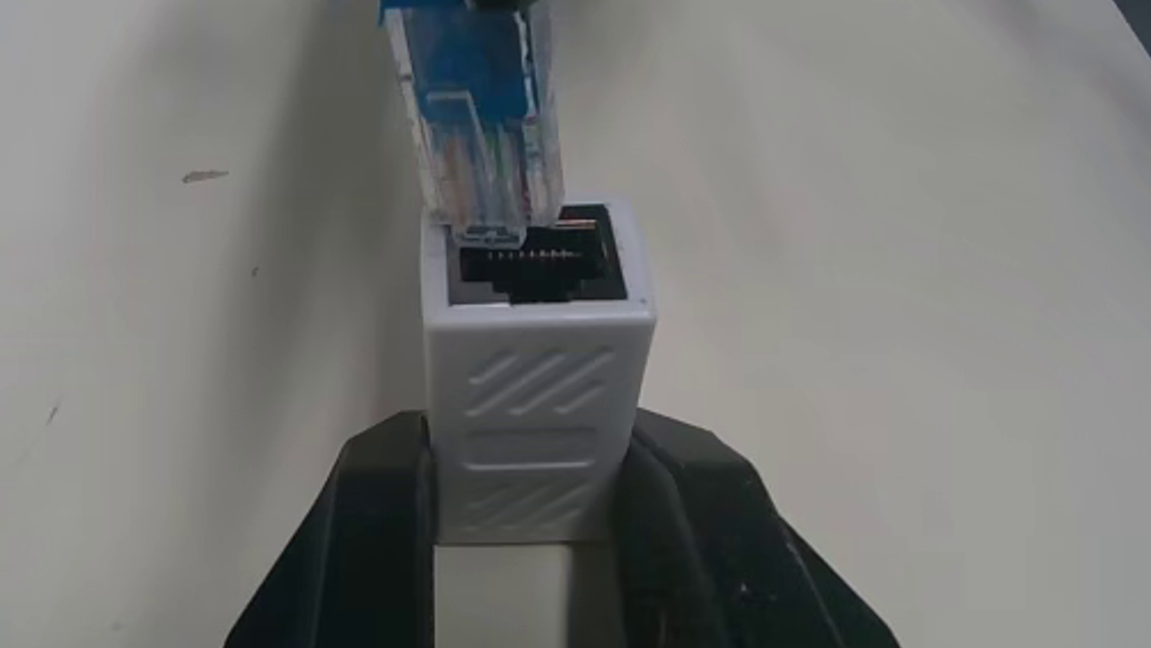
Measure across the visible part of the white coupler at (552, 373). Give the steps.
Real size ≈ 1.9 cm
Edge pixels: (429, 380), (643, 368)
Size in the image = sqrt((643 - 429)^2 + (380 - 368)^2) = 214 px
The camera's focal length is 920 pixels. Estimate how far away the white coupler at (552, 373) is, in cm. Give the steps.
Depth = focal length * real size / size in the image = 920 * 1.9 / 214 = 8.2 cm
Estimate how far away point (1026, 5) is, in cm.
17.1
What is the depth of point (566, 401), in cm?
8.3
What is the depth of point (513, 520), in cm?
9.5
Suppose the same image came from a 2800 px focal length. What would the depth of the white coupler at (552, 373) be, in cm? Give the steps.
Depth = focal length * real size / size in the image = 2800 * 1.9 / 214 = 24.9 cm
